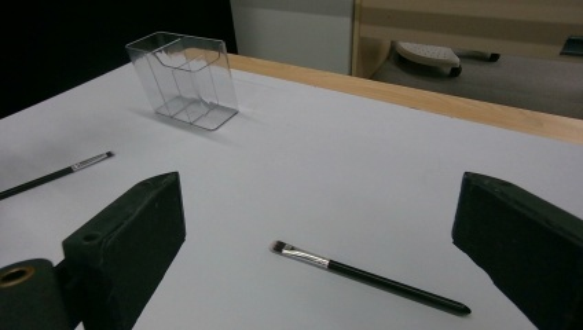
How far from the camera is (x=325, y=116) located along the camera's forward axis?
0.406 meters

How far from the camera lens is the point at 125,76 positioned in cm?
56.4

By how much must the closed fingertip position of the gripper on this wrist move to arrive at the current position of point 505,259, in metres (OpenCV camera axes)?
(0.045, 0.017, -0.038)

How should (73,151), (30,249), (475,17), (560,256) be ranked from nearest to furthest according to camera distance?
(560,256) → (30,249) → (73,151) → (475,17)

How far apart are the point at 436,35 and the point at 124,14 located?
49.44 inches

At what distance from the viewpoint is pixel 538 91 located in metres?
1.528

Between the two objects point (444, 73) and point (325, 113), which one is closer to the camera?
point (325, 113)

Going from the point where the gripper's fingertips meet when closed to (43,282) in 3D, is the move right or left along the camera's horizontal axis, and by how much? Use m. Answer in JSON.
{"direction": "left", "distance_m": 0.051}

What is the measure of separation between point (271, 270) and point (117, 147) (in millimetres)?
278

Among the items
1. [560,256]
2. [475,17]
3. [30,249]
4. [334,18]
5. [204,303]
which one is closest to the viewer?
[560,256]

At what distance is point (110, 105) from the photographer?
480 mm

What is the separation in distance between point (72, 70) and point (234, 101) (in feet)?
3.142

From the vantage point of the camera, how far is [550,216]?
65mm

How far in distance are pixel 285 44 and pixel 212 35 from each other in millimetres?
382

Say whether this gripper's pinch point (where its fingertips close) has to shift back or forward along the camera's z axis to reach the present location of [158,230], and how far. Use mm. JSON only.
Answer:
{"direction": "back", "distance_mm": 39}

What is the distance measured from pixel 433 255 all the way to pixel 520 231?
0.629 ft

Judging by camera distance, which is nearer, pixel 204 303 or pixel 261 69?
pixel 204 303

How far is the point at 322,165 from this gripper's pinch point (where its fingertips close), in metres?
0.221

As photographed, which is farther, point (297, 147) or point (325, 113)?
point (325, 113)

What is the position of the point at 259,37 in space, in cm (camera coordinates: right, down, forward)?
(-17.4, -69.6, 164.1)

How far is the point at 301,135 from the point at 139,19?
1.132 meters

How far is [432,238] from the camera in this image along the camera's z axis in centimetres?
25.3

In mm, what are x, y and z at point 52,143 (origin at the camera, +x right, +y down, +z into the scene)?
(-327, -28, 407)

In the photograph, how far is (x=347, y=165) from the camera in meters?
0.329

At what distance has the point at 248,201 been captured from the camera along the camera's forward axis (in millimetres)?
301

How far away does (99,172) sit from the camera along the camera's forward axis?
0.354 meters

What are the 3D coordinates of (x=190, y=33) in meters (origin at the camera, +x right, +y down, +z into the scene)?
(-0.464, -0.604, 1.375)
